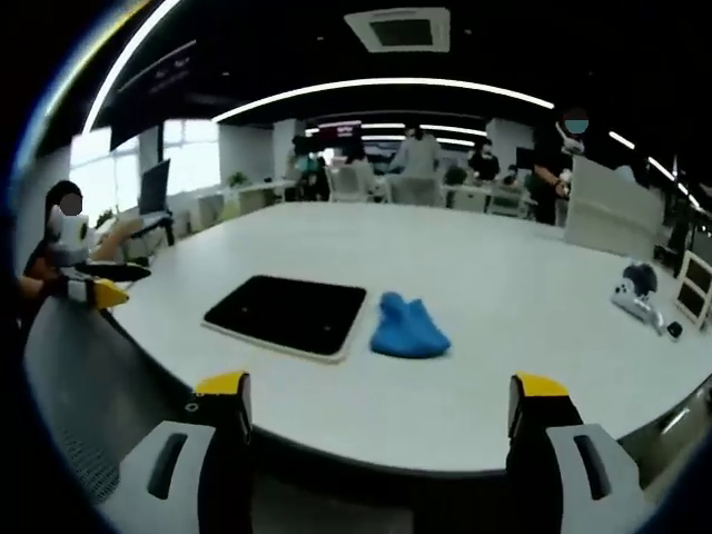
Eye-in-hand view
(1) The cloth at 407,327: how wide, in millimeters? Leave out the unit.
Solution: 84
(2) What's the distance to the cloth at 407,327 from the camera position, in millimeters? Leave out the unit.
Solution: 270
